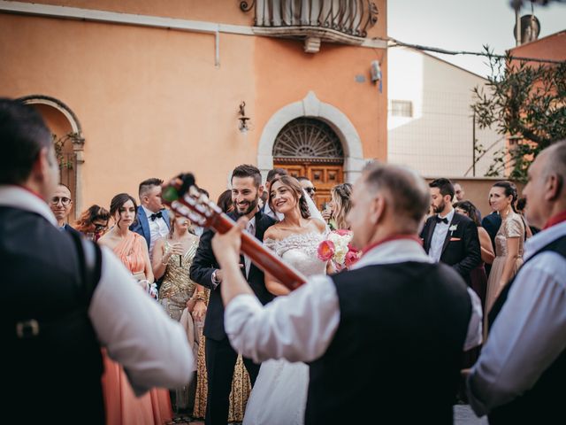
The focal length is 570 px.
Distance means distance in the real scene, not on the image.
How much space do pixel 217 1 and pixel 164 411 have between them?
8.71m

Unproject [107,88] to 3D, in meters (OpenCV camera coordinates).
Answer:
(-3.28, -2.30, 10.62)

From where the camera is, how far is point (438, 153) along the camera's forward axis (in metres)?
20.0

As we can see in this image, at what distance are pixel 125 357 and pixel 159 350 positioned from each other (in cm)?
10

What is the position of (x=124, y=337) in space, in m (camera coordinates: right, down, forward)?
(-0.45, 0.35, 1.59)

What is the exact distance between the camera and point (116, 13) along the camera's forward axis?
1061cm

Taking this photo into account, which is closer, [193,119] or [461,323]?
[461,323]

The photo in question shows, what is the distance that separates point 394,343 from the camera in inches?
68.7

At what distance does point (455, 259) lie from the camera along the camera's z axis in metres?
6.09

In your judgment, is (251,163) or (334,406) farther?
(251,163)

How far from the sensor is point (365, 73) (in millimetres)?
12547

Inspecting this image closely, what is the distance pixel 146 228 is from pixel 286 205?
255 centimetres

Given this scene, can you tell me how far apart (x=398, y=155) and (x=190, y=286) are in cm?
1510

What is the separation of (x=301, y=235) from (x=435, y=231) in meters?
2.53

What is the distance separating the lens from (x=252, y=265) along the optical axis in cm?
416

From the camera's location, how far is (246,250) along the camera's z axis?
2131 mm

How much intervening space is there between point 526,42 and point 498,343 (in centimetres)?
1909

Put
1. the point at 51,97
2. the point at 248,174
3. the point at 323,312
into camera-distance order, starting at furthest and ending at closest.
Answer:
the point at 51,97, the point at 248,174, the point at 323,312

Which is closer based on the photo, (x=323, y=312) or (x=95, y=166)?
(x=323, y=312)

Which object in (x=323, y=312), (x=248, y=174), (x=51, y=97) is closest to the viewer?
(x=323, y=312)

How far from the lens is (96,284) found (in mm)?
1546

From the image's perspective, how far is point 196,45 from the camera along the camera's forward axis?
11242 millimetres

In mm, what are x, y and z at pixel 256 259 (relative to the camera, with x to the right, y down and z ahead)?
(-102, 178, 2143)
